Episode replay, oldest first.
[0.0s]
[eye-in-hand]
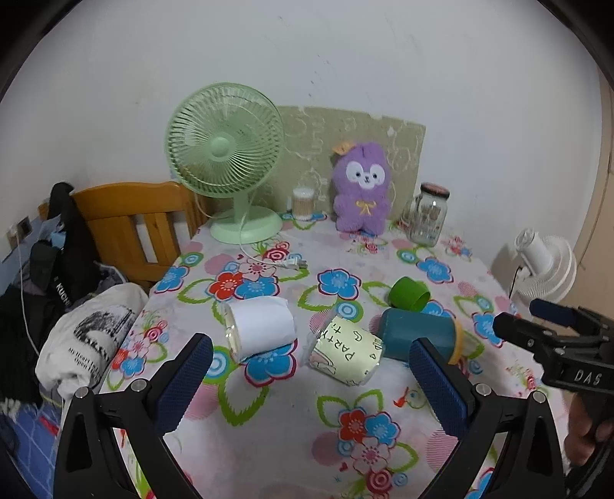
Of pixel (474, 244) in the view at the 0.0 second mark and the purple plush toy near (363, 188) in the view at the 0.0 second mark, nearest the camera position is the purple plush toy near (363, 188) in the view at the 0.0 second mark.
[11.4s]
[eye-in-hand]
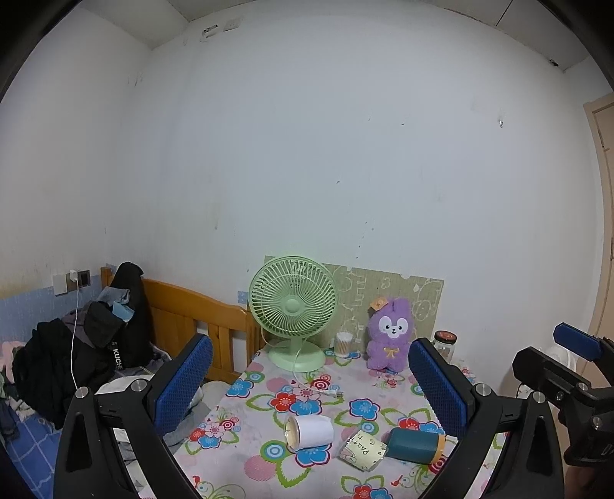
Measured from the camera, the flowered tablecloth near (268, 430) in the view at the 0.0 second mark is 20.0 cm away.
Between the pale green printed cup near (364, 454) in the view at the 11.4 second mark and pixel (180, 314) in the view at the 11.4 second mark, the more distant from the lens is pixel (180, 314) in the view at the 11.4 second mark.
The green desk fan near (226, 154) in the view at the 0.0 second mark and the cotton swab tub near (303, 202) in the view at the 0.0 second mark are 25.7 cm apart.
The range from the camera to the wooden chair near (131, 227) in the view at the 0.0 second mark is 60.8 cm.
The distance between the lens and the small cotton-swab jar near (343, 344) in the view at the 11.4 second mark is 71.5 cm.
